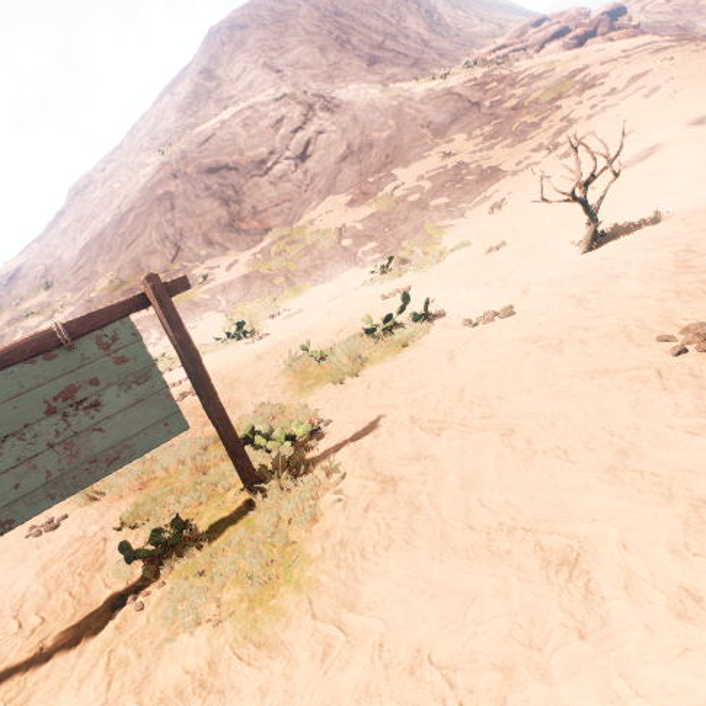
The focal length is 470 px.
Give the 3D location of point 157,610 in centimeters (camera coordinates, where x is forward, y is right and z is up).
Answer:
(330, -147, -193)

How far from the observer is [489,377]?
5.14 metres

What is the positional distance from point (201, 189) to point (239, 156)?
2810 millimetres

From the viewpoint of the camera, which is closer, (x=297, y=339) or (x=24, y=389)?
(x=24, y=389)

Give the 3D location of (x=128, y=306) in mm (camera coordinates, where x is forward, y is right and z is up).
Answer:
(3907, -1933, 392)

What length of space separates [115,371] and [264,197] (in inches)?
918

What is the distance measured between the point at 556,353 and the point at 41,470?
4987 mm

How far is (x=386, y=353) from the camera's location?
24.2ft

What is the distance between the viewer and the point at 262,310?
16762 millimetres

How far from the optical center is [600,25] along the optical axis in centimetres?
3142

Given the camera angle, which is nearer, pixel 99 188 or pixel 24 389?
pixel 24 389

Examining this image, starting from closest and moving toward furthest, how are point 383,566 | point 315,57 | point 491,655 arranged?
point 491,655
point 383,566
point 315,57

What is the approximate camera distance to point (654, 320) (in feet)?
16.5

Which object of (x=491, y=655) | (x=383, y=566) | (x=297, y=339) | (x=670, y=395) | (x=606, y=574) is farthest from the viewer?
(x=297, y=339)

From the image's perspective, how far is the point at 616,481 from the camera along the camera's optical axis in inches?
118

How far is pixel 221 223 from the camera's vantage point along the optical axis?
2456cm

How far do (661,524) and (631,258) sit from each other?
580cm

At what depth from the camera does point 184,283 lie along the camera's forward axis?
4194 mm

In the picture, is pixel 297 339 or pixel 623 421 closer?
pixel 623 421

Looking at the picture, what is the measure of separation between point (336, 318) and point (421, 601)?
948 cm

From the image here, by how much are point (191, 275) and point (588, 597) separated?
849 inches

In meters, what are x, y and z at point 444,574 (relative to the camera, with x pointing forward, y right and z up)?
(2.75, 0.54, -1.33)

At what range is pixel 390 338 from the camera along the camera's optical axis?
7.70m
